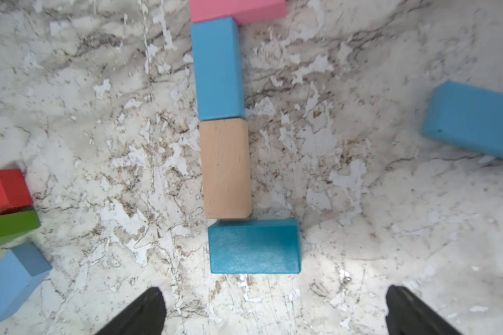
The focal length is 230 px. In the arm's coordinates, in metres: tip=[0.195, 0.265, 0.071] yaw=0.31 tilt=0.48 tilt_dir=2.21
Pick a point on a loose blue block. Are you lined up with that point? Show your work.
Loose blue block: at (492, 122)
Where the gripper would land: (284, 256)
Offset right in the image ≈ 0.112 m
Offset up in the image ≈ 0.075 m
Image right, in the arm's axes = (cos(yaw), sin(yaw)) = (cos(0.31), sin(0.31)) = (0.952, 0.305)
Image up, in the arm's axes = (-sin(yaw), cos(yaw)) = (-0.305, 0.952)
Move = offset right × image right + offset up × image up = 0.112 × (0.952, 0.305) + 0.075 × (-0.305, 0.952) = (0.084, 0.106) m
Goal = tip + move = (0.195, 0.265) + (0.084, 0.106) = (0.279, 0.371) m
Distance to move = √(0.084² + 0.106²) = 0.135 m
Lined up (within 0.02 m)? 0.135 ≥ 0.02, so no
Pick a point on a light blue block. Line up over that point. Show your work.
Light blue block: at (218, 70)
Where the gripper would land: (284, 256)
Offset right in the image ≈ -0.043 m
Offset up in the image ≈ 0.108 m
Image right, in the arm's axes = (cos(yaw), sin(yaw)) = (cos(0.31), sin(0.31)) = (0.952, 0.305)
Image up, in the arm's axes = (-sin(yaw), cos(yaw)) = (-0.305, 0.952)
Move = offset right × image right + offset up × image up = -0.043 × (0.952, 0.305) + 0.108 × (-0.305, 0.952) = (-0.074, 0.090) m
Goal = tip + move = (0.195, 0.265) + (-0.074, 0.090) = (0.121, 0.355) m
Distance to move = √((-0.074)² + 0.090²) = 0.117 m
Lined up before the move (within 0.02 m)? 0.117 ≥ 0.02, so no
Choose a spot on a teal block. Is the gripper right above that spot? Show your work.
Teal block: at (254, 246)
Where the gripper would land: (284, 256)
Offset right in the image ≈ -0.020 m
Offset up in the image ≈ 0.004 m
Image right, in the arm's axes = (cos(yaw), sin(yaw)) = (cos(0.31), sin(0.31)) = (0.952, 0.305)
Image up, in the arm's axes = (-sin(yaw), cos(yaw)) = (-0.305, 0.952)
Move = offset right × image right + offset up × image up = -0.020 × (0.952, 0.305) + 0.004 × (-0.305, 0.952) = (-0.020, -0.002) m
Goal = tip + move = (0.195, 0.265) + (-0.020, -0.002) = (0.175, 0.263) m
Distance to move = √((-0.020)² + (-0.002)²) = 0.02010 m
Lined up (within 0.02 m)? 0.02010 ≥ 0.02, so no
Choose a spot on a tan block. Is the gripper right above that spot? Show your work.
Tan block: at (226, 168)
Where the gripper would land: (284, 256)
Offset right in the image ≈ -0.038 m
Offset up in the image ≈ 0.050 m
Image right, in the arm's axes = (cos(yaw), sin(yaw)) = (cos(0.31), sin(0.31)) = (0.952, 0.305)
Image up, in the arm's axes = (-sin(yaw), cos(yaw)) = (-0.305, 0.952)
Move = offset right × image right + offset up × image up = -0.038 × (0.952, 0.305) + 0.050 × (-0.305, 0.952) = (-0.051, 0.036) m
Goal = tip + move = (0.195, 0.265) + (-0.051, 0.036) = (0.144, 0.301) m
Distance to move = √((-0.051)² + 0.036²) = 0.062 m
Lined up (within 0.02 m)? 0.062 ≥ 0.02, so no
